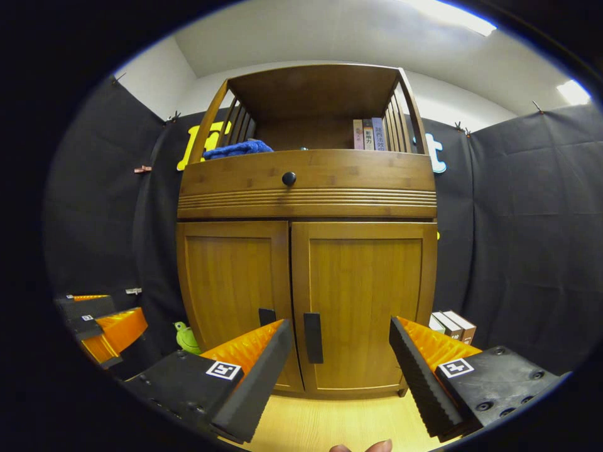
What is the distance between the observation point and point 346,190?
35.1 centimetres

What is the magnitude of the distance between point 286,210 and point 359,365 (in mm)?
402

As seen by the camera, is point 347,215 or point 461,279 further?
point 461,279

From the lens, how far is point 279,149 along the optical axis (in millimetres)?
780

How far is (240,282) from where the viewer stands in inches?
14.39

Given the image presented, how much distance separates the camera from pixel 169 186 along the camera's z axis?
2.661 ft

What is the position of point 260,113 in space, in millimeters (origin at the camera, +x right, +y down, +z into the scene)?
(-200, -542, 726)

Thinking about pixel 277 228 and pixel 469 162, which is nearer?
pixel 277 228

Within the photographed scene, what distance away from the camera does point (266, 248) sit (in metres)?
0.363

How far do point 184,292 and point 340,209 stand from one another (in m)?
0.397

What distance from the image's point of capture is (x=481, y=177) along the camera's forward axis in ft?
2.584

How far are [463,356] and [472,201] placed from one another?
1.226 m

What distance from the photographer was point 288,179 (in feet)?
1.148

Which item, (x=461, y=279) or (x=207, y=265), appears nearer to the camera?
(x=207, y=265)

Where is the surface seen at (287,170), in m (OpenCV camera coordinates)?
(-0.028, -0.120, 0.370)

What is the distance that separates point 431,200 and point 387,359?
0.397 metres

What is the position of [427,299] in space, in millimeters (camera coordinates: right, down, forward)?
(238, 165, 308)

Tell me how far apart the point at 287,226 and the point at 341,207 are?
0.340ft

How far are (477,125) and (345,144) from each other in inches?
47.80

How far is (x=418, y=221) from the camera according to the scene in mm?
331

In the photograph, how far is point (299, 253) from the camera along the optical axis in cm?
35.5
